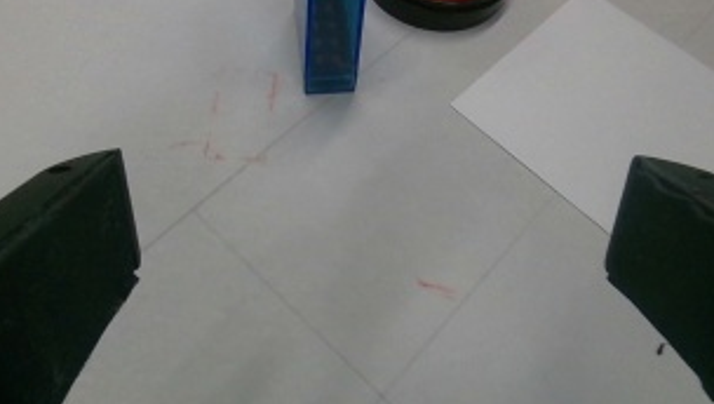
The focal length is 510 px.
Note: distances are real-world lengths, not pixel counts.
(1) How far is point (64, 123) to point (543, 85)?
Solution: 19.5 cm
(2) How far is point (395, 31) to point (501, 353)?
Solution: 14.2 cm
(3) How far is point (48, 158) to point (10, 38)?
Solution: 6.3 cm
